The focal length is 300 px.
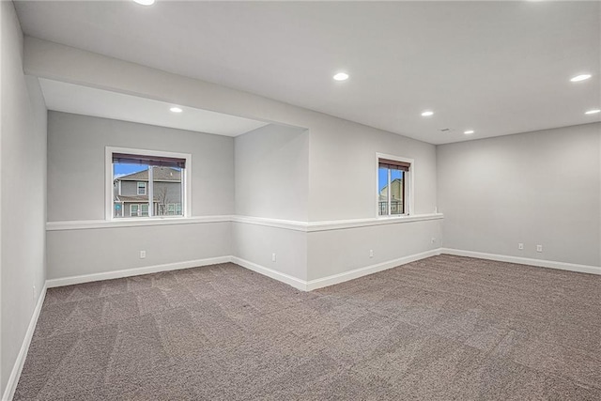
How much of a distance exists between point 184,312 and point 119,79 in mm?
2482

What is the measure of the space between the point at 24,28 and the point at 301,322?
342cm

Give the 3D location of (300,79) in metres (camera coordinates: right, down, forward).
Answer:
(-0.01, -1.30, 3.26)

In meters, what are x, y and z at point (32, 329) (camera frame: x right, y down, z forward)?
(-2.48, 1.19, 2.81)

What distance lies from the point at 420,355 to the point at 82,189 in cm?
499

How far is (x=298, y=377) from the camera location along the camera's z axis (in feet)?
7.21

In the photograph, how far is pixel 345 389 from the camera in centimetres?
206

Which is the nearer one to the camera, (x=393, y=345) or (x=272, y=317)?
(x=393, y=345)

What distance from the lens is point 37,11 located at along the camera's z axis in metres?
2.11

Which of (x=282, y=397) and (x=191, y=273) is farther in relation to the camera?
(x=191, y=273)

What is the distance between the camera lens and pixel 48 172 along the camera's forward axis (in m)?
4.35

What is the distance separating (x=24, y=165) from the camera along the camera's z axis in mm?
2598

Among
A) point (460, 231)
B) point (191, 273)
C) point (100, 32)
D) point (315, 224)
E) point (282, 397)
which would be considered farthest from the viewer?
point (460, 231)

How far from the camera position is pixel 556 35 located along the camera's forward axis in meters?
2.36

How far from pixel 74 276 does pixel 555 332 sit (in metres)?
5.94

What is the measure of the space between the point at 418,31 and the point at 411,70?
2.49 ft

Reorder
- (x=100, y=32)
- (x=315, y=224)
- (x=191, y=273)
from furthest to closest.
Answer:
(x=191, y=273) → (x=315, y=224) → (x=100, y=32)

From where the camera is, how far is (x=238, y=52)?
8.72 feet

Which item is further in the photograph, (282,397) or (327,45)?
(327,45)

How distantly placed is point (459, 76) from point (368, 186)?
244 cm

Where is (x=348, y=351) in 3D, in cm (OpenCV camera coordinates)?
(41, 127, 255)

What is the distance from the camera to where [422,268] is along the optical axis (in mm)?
5516

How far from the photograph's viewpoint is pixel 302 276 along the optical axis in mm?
4234
